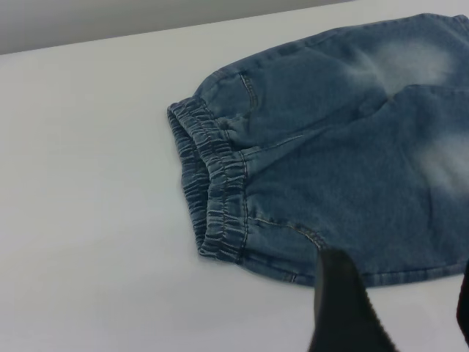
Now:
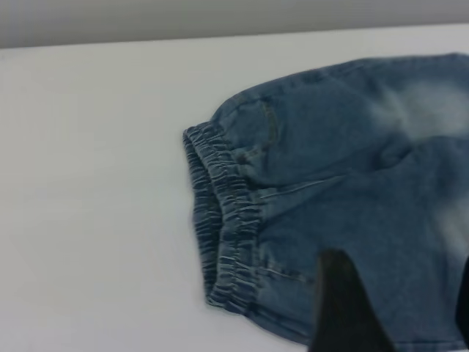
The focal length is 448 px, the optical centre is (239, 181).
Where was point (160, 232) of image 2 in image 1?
[152, 199]
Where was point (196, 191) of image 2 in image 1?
[183, 158]
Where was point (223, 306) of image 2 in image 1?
[215, 256]
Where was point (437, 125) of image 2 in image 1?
[412, 77]
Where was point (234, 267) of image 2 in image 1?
[223, 218]
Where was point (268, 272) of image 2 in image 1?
[257, 221]
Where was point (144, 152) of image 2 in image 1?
[132, 131]
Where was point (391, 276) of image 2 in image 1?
[377, 214]
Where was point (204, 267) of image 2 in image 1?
[195, 224]
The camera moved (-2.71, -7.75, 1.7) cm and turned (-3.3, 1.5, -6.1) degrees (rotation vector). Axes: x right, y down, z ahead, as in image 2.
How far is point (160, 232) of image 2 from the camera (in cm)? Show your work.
Match in image 1: (152, 199)
Lens distortion: small
With the camera's turn undone = (152, 199) rotated by (3.3, -1.5, 6.1) degrees = (140, 163)
Disparity in y = 163 - 232 = -69 px
Pixels from centre = 163 - 181 = -18 px
Depth = (focal length · move down - pixels from centre · move ahead) / disparity = (448 · (-7.75) - (-18) · 1.7) / (-69) = (-3472 - (-30.6)) / (-69) = -3441.4 / (-69) = 49.9 cm
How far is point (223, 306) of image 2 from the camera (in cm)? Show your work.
Match in image 1: (215, 256)
Lens distortion: small
With the camera's turn undone = (215, 256) rotated by (3.3, -1.5, 6.1) degrees = (197, 226)
Disparity in y = 226 - 306 = -80 px
Pixels from centre = 226 - 181 = 45 px
Depth = (focal length · move down - pixels from centre · move ahead) / disparity = (448 · (-7.75) - 45 · 1.7) / (-80) = (-3472 - 76.5) / (-80) = -3548.5 / (-80) = 44.4 cm
